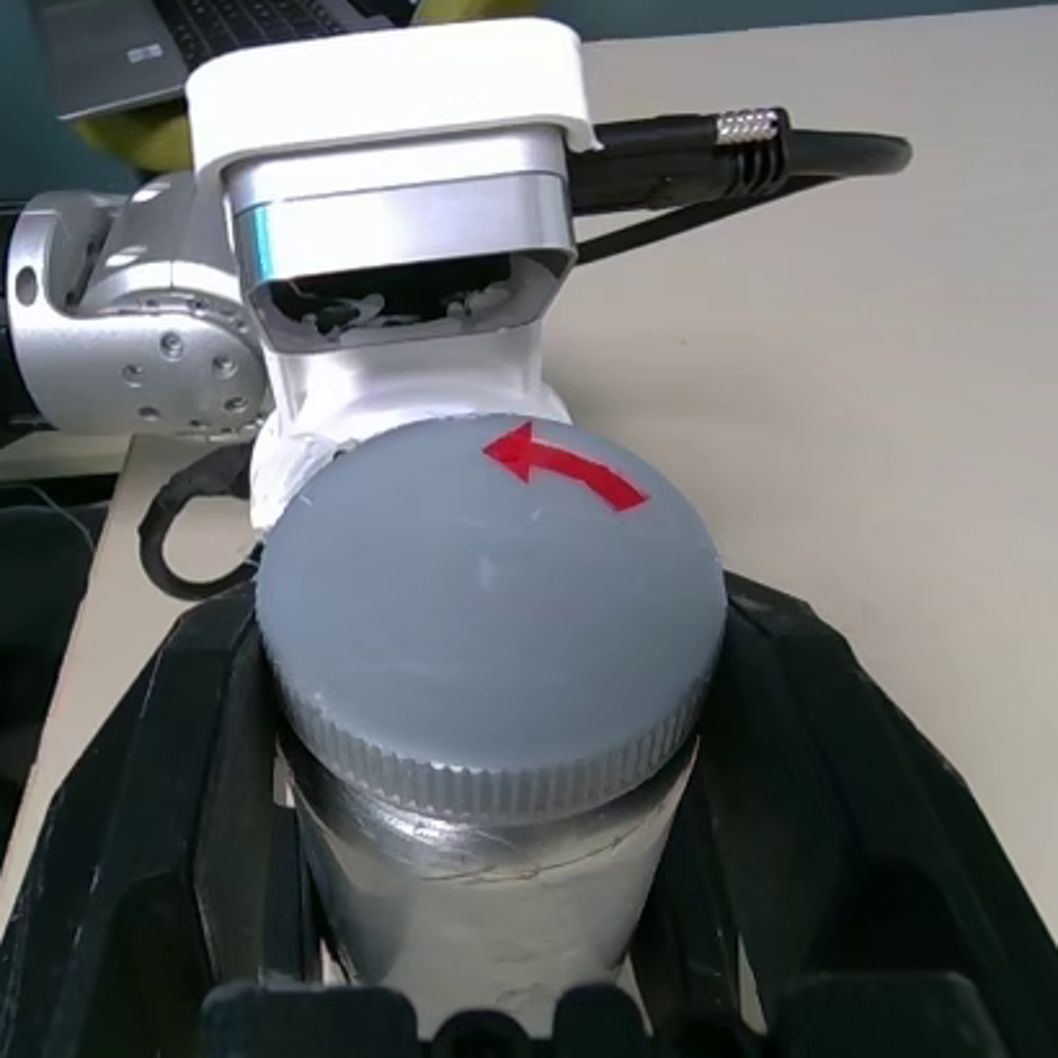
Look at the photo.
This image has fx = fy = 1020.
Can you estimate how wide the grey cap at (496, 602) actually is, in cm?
About 4.8 cm, judging by the image.
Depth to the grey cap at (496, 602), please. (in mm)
The grey cap at (496, 602) sits about 103 mm away.
